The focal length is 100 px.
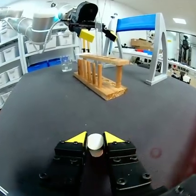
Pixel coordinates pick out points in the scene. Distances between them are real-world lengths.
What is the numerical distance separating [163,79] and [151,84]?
0.110 m

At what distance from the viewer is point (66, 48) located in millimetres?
2108

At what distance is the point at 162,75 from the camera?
0.348m

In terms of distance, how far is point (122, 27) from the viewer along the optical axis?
1.161 ft

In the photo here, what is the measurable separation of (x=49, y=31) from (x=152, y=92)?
438 millimetres

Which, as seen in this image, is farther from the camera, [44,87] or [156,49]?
[44,87]

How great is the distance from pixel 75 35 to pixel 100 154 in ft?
7.957

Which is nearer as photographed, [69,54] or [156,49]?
[156,49]

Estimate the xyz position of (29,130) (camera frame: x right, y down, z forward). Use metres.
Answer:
(-0.127, 0.061, 0.140)

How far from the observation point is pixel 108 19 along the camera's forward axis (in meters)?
2.245

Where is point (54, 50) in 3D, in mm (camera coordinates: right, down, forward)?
(-1043, -1150, 1985)

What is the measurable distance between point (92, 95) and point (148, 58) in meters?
1.926

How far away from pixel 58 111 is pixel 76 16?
11.67 inches

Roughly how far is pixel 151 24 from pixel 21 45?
1.949m

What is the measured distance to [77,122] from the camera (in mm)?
164

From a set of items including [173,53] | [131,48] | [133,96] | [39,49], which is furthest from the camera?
[173,53]

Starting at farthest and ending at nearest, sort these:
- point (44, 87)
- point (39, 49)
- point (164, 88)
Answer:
point (39, 49) > point (44, 87) > point (164, 88)

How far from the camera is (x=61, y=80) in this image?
35.7 cm

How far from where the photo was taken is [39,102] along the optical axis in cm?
22.5

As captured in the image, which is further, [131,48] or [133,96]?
[131,48]

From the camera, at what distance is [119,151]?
72mm

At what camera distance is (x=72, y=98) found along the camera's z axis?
0.239 m

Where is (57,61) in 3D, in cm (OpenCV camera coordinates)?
(-75.1, -67.8, 160.8)
